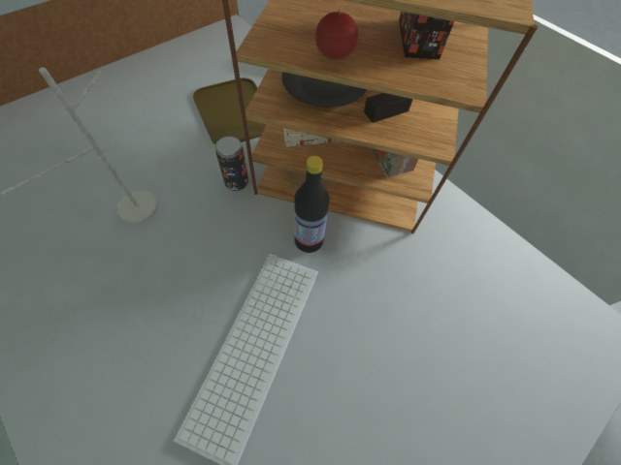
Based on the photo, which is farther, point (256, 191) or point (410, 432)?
point (256, 191)

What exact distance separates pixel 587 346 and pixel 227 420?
81.2cm

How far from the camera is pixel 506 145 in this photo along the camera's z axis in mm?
1186

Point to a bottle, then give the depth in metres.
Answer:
(310, 208), 0.719 metres

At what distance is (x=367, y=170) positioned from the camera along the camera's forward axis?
0.841m

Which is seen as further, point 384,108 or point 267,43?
point 384,108

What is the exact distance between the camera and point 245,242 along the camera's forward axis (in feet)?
2.932

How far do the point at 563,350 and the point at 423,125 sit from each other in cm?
60.0

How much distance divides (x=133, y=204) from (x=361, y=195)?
61.5 cm

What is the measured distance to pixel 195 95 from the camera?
3.797 feet

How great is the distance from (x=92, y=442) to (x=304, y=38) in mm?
868

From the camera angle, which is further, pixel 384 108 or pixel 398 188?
pixel 398 188

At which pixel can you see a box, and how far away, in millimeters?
(385, 107), 709 millimeters

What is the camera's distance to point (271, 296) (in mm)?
809

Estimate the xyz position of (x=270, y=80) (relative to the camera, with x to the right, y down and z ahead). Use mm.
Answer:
(-92, -346, 790)

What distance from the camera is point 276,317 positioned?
0.784 metres

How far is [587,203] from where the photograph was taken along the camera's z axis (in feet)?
3.563

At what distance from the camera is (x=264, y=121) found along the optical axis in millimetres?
733

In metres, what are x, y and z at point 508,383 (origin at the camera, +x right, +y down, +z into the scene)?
(0.428, 0.325, 0.749)

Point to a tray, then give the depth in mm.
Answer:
[226, 110], 1129 mm

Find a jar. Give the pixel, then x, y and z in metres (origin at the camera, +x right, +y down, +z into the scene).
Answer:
(232,163), at (-0.196, -0.174, 0.870)
